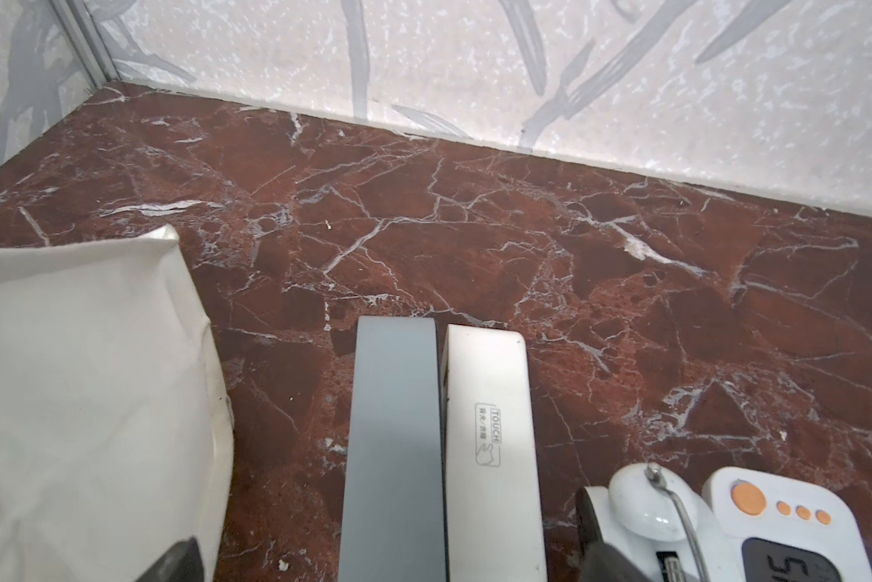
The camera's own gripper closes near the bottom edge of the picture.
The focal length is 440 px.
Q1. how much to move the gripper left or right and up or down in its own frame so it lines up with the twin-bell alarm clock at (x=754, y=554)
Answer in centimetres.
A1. 18 cm right, 12 cm down

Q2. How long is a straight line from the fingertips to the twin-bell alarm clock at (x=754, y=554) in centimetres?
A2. approx 23 cm

